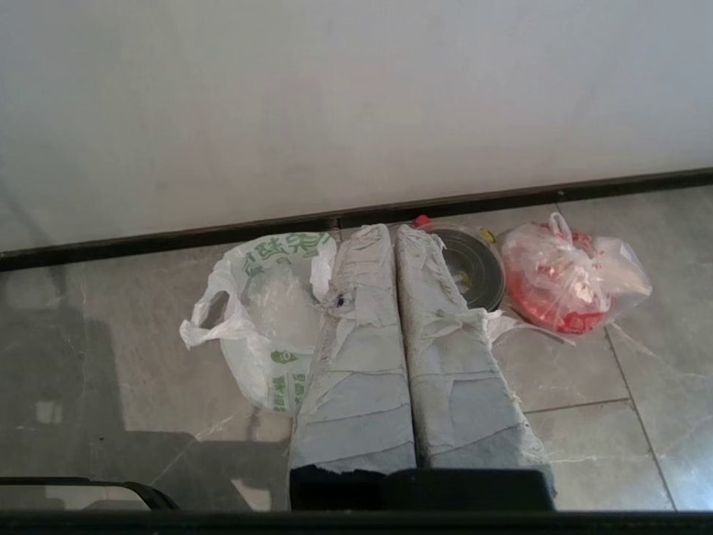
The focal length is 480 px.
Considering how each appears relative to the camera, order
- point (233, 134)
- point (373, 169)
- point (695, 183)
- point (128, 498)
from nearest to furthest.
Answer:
point (128, 498)
point (233, 134)
point (373, 169)
point (695, 183)

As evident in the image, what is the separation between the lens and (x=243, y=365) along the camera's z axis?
0.614m

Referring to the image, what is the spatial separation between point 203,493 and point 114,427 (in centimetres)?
17.3

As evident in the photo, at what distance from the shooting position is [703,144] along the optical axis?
820mm

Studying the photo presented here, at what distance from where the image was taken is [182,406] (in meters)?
0.731

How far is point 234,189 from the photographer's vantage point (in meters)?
0.754

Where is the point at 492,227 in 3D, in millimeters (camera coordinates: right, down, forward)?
(245, -73, 874)

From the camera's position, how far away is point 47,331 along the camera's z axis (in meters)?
0.789

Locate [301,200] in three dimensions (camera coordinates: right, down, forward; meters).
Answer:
(-0.094, -0.113, 0.809)

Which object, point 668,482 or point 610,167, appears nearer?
point 668,482

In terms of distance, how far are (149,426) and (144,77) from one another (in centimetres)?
49.2

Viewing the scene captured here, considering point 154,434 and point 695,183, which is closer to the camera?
point 154,434

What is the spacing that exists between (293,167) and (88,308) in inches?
16.90

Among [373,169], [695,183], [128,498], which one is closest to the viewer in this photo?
[128,498]

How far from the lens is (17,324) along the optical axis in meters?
0.794

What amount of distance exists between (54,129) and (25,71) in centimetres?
8.8

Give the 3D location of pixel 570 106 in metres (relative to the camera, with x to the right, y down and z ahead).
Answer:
(0.309, -0.232, 0.697)

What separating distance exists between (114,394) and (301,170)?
45.2 centimetres

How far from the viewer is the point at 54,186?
68.8 centimetres

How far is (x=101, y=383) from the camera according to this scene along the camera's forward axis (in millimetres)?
748

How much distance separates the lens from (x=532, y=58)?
2.000 feet

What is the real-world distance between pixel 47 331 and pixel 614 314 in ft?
2.990
